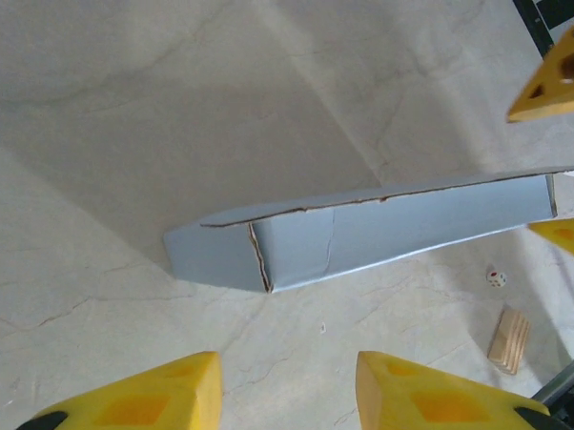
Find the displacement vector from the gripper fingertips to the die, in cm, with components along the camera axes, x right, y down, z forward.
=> [21.8, 1.5, 29.1]
